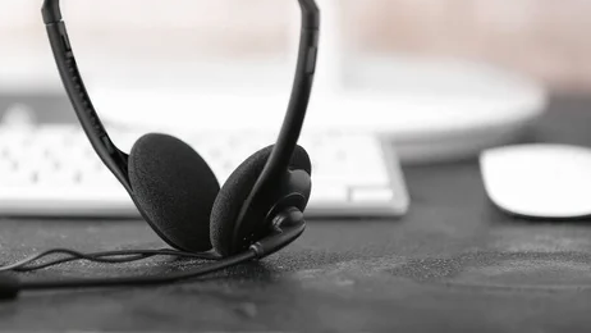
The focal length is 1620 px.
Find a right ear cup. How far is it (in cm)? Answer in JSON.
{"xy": [173, 190], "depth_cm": 81.0}
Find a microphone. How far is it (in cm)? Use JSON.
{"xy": [12, 284], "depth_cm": 74.6}
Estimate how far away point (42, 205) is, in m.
0.898
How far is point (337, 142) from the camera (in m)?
0.969
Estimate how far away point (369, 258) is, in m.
0.826
